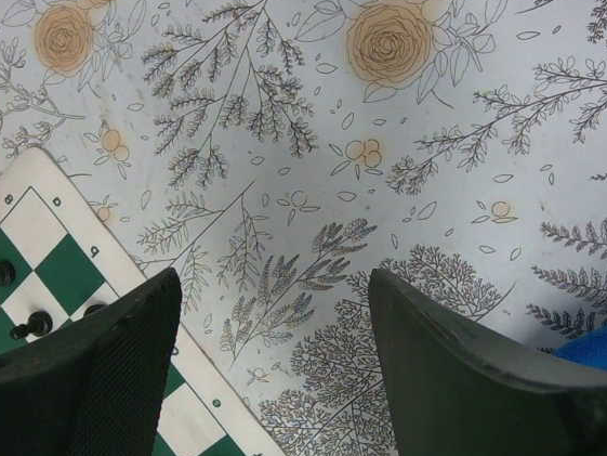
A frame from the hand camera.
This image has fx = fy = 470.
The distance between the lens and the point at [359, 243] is 233 millimeters.
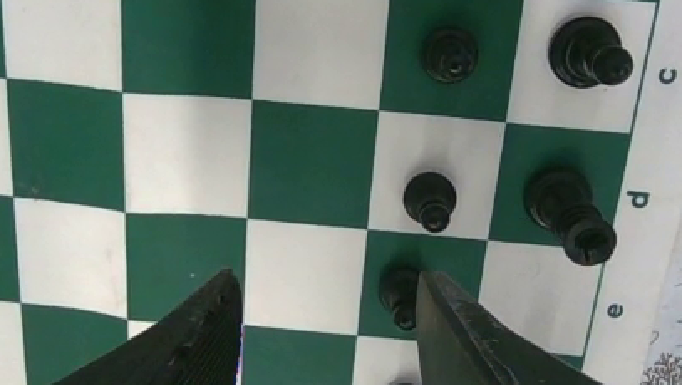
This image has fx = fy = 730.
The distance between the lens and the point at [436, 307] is 121 millimeters.
